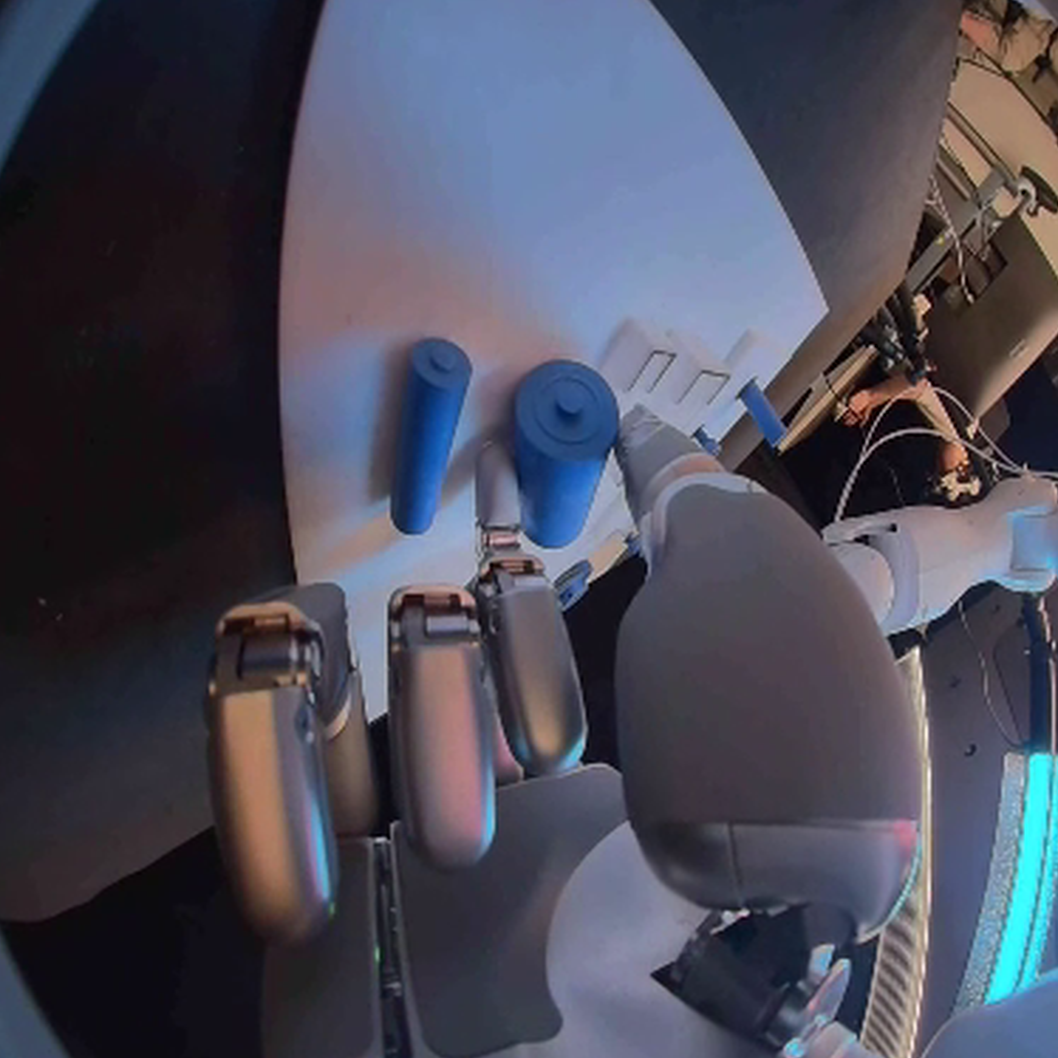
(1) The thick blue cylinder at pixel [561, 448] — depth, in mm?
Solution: 119
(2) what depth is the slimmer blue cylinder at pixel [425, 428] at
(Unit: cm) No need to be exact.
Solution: 8
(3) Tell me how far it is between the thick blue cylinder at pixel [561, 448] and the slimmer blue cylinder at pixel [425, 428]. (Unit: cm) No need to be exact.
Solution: 5
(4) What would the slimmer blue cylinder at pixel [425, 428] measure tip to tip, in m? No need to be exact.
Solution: 0.05
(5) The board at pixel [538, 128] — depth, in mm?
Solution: 57
